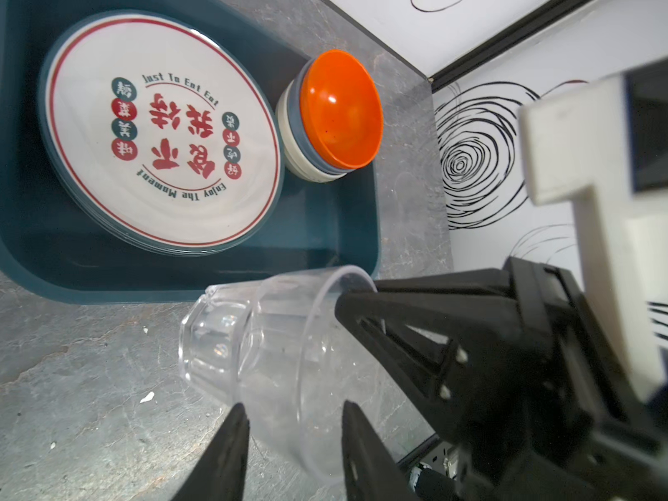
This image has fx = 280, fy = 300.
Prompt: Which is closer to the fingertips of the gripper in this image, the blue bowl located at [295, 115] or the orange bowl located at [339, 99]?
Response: The blue bowl.

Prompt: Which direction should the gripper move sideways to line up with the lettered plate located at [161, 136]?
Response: Left.

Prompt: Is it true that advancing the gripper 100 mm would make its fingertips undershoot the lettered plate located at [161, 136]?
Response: Yes.

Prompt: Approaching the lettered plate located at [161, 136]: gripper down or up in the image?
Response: Up.

